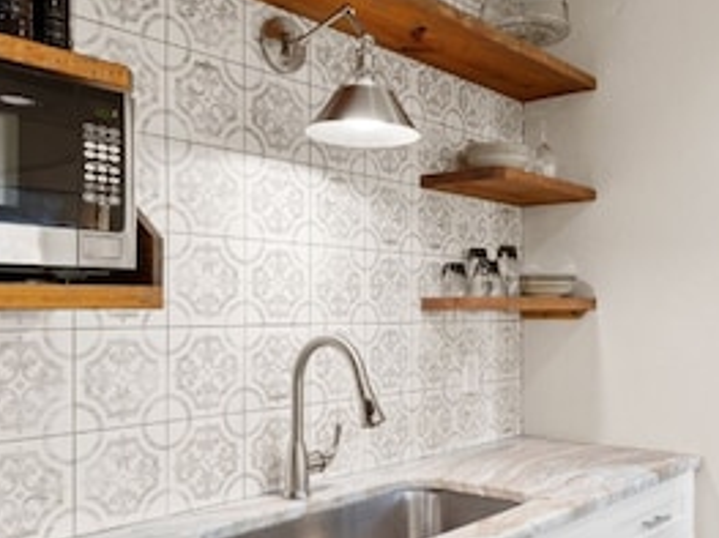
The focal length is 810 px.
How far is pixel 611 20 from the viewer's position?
2.72 meters

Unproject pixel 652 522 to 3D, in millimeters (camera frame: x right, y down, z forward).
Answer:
(836, 726, 2183)

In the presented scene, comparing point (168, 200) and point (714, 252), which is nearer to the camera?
point (168, 200)

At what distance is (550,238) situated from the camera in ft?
9.39

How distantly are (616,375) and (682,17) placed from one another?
118 cm

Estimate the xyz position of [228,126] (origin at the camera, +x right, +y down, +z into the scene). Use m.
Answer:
(-0.30, -0.33, 1.96)

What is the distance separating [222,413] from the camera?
192 centimetres

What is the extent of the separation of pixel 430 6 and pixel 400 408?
113cm

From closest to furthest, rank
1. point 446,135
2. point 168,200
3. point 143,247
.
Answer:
1. point 143,247
2. point 168,200
3. point 446,135

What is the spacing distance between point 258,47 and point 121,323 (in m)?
0.77

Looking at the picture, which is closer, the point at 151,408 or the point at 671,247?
the point at 151,408

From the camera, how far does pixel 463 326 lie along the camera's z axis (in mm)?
2662

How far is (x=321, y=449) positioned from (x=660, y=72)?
5.32 feet

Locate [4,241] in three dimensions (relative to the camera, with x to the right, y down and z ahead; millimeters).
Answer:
(-530, -37, 1281)

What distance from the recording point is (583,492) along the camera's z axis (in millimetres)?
1953

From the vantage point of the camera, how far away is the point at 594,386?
2.69 m

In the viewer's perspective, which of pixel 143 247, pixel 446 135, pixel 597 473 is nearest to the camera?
pixel 143 247

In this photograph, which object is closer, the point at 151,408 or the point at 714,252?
the point at 151,408

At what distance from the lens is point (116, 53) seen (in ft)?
5.77

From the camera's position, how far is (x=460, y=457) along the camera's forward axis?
8.04 ft

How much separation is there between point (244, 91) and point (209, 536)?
3.40ft

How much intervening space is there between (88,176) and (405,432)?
1343 millimetres

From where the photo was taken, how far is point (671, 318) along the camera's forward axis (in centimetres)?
251
